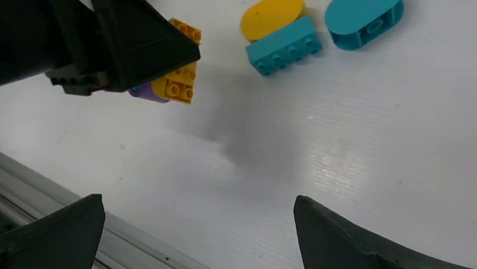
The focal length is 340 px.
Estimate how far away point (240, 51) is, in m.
0.359
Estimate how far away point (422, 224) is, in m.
0.252
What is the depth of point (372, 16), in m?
0.266
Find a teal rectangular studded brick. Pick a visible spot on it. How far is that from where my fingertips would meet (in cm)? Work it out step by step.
Where the fingertips would meet: at (197, 203), depth ~ 14.9 cm
Teal rectangular studded brick: at (284, 47), depth ~ 30.1 cm
Forward = object depth - fingertip depth = 30.1 - 14.9 = 15.2 cm
Right of the fingertips ~ 7.2 cm
Down from the fingertips ~ -12.0 cm
Total distance = sqrt(forward**2 + right**2 + down**2) = sqrt(15.2**2 + 7.2**2 + (-12.0)**2) = 20.7 cm
